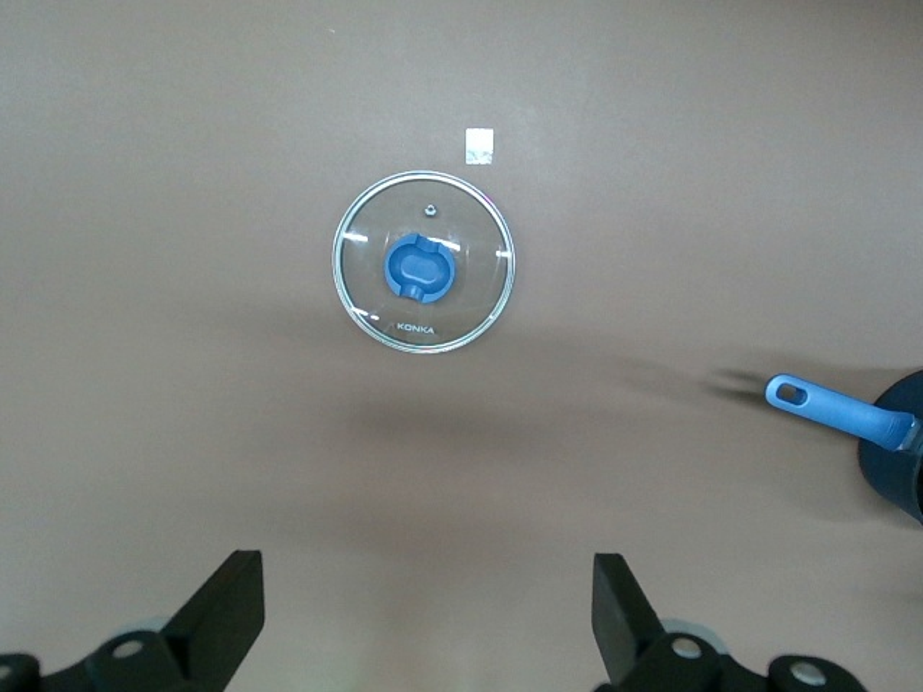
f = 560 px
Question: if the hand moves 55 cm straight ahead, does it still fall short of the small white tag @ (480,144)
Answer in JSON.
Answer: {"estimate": false}

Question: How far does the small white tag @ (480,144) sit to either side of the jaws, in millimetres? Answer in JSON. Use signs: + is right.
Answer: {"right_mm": 23}

